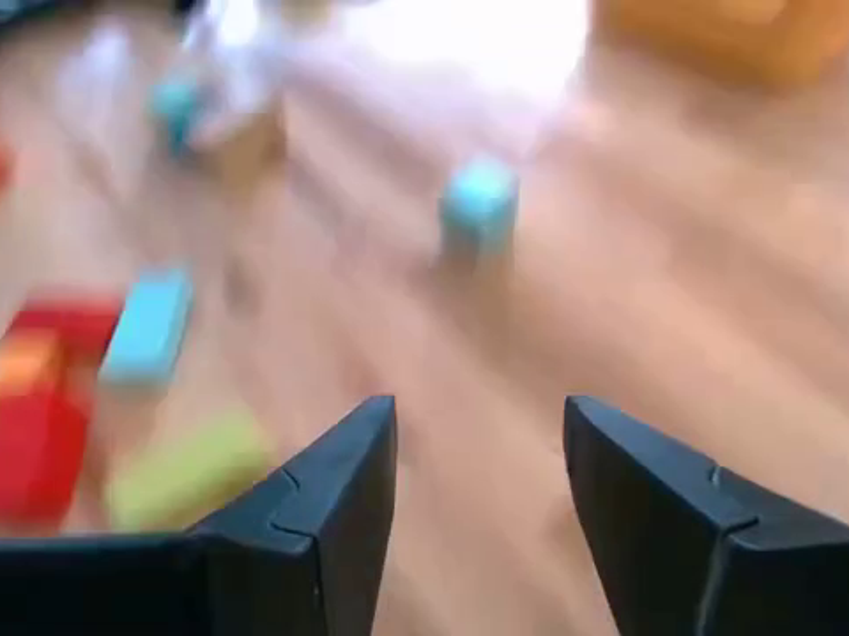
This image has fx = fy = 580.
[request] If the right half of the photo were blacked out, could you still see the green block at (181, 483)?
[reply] yes
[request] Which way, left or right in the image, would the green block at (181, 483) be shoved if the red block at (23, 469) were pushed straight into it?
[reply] right
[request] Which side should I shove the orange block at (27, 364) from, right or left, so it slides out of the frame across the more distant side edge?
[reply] left
